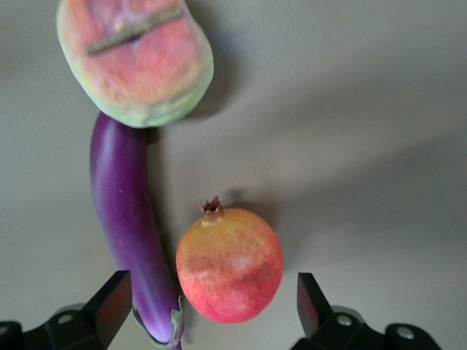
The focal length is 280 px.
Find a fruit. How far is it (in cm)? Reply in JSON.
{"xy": [229, 254], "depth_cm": 17.1}
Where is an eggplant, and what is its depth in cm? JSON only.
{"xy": [119, 160], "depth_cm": 19.2}
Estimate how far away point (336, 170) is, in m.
0.205
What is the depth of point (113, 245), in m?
0.215
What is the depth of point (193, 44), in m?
0.139
